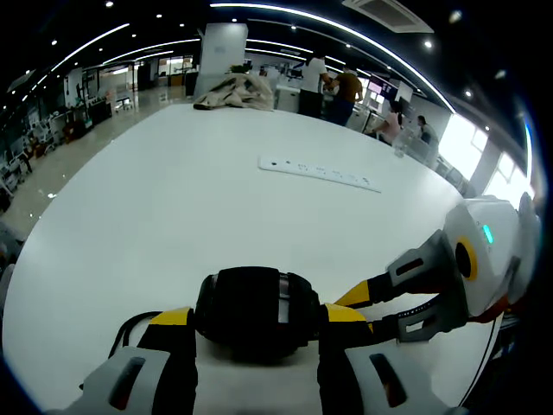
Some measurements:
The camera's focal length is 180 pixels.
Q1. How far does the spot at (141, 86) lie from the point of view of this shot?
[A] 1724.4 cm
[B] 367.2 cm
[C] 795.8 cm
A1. [B] 367.2 cm

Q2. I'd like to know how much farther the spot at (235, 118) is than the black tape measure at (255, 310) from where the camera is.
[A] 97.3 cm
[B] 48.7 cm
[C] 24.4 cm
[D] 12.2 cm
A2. [B] 48.7 cm

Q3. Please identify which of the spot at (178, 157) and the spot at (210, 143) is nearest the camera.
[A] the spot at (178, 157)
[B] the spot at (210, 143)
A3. [A] the spot at (178, 157)

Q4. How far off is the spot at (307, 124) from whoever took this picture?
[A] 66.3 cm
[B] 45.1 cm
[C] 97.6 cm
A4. [A] 66.3 cm

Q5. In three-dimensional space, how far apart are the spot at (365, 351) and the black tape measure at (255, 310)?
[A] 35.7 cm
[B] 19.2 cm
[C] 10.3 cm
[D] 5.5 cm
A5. [D] 5.5 cm

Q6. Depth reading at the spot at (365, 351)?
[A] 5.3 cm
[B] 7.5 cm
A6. [A] 5.3 cm

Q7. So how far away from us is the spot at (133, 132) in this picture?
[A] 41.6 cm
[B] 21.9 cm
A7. [A] 41.6 cm

